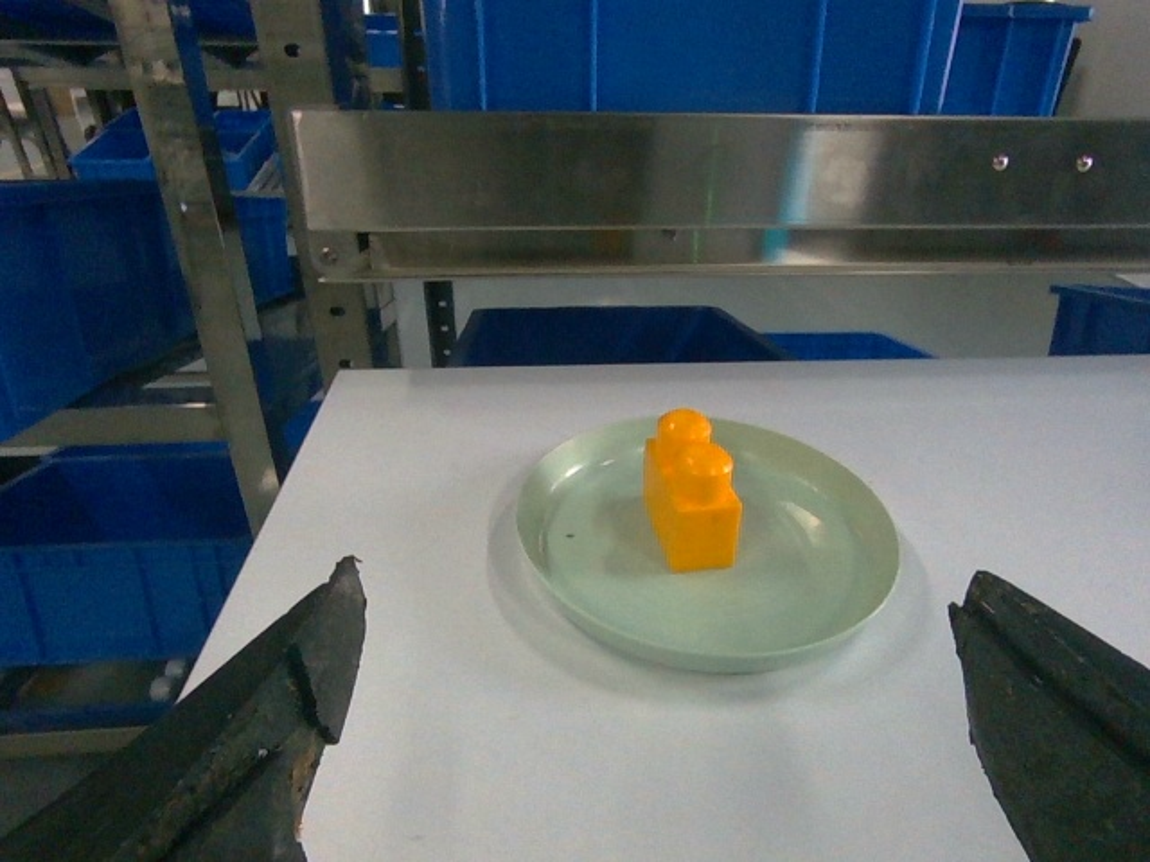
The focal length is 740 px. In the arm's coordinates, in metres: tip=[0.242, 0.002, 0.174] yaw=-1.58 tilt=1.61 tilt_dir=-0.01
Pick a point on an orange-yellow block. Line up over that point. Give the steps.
Orange-yellow block: at (692, 494)
Where the gripper would land: below the picture
Error right in the picture ≈ 0.034 m
Error up in the picture ≈ 0.199 m
Picture right, in the arm's axes = (cos(yaw), sin(yaw)) = (cos(-1.58), sin(-1.58)) = (-0.009, -1.000)
Picture up, in the arm's axes = (-sin(yaw), cos(yaw)) = (1.000, -0.009)
Move = error right × picture right + error up × picture up = 0.034 × (-0.009, -1.000) + 0.199 × (1.000, -0.009) = (0.199, -0.036) m
Target = tip + move = (0.242, 0.002) + (0.199, -0.036) = (0.441, -0.034) m
Length of the move = √(0.199² + (-0.036)²) = 0.202 m
Lined up before the move (within 0.02 m)? 0.202 ≥ 0.02, so no
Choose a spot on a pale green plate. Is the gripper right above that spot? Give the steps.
Pale green plate: at (809, 559)
Where the gripper would land: below the picture
Error right in the picture ≈ 0.092 m
Error up in the picture ≈ 0.205 m
Picture right, in the arm's axes = (cos(yaw), sin(yaw)) = (cos(-1.58), sin(-1.58)) = (-0.009, -1.000)
Picture up, in the arm's axes = (-sin(yaw), cos(yaw)) = (1.000, -0.009)
Move = error right × picture right + error up × picture up = 0.092 × (-0.009, -1.000) + 0.205 × (1.000, -0.009) = (0.204, -0.094) m
Target = tip + move = (0.242, 0.002) + (0.204, -0.094) = (0.446, -0.092) m
Length of the move = √(0.204² + (-0.094)²) = 0.225 m
Lined up (within 0.02 m)? 0.225 ≥ 0.02, so no
